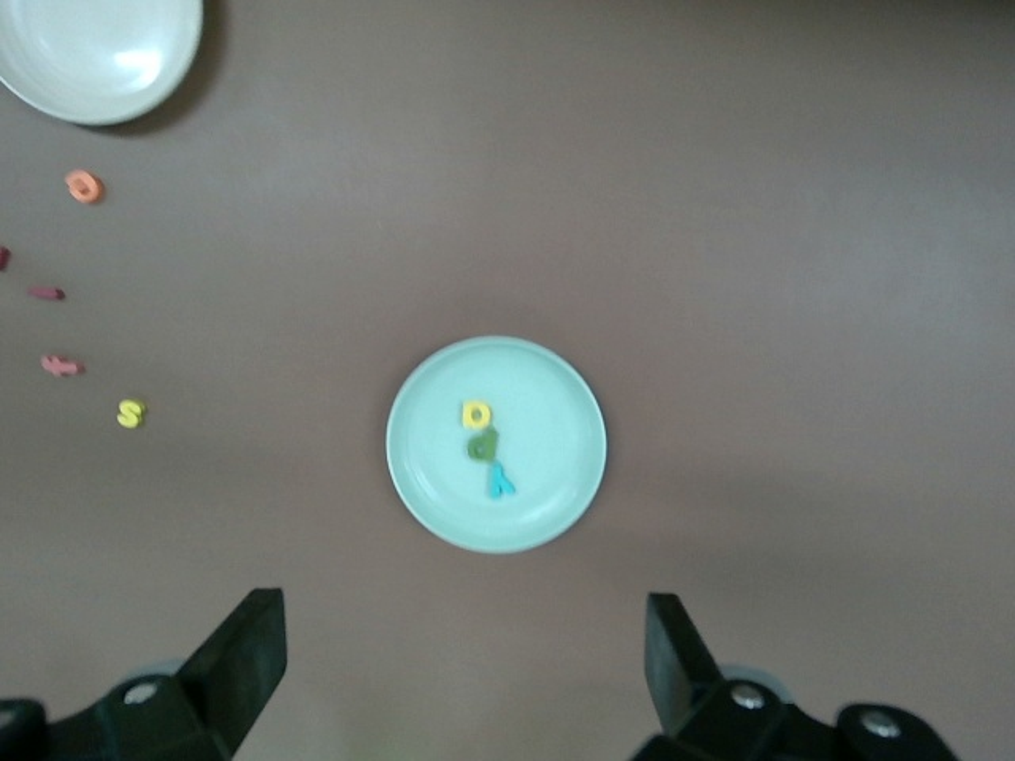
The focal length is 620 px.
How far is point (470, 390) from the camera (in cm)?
56.7
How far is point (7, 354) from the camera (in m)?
0.577
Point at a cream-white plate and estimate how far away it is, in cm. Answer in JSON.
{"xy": [92, 62], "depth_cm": 52.8}
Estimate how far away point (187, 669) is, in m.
0.114
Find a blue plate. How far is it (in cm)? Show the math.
Position in the image: (495, 424)
Edge pixels: (387, 444), (605, 444)
Size in the image = 605 - 387 = 218 px
Real size: about 19.7 cm
Depth = focal length * real size / size in the image = 620 * 19.7 / 218 = 56.0 cm
